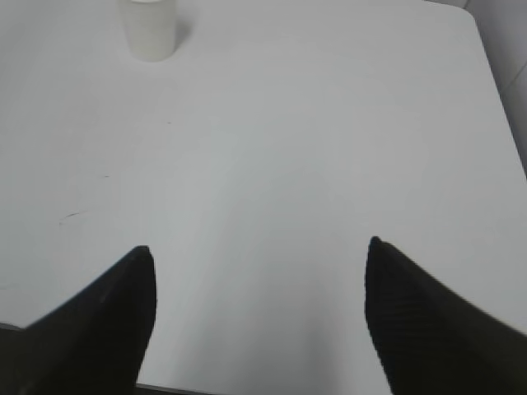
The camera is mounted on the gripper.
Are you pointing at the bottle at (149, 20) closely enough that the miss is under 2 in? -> no
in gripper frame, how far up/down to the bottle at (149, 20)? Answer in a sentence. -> The TCP, moving up or down in the end effector's frame to center on the bottle at (149, 20), needs to go 52 mm up.
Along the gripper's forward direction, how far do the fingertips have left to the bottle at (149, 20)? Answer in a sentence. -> In the pointing direction, the distance still to close between the jaws and the bottle at (149, 20) is 366 mm.
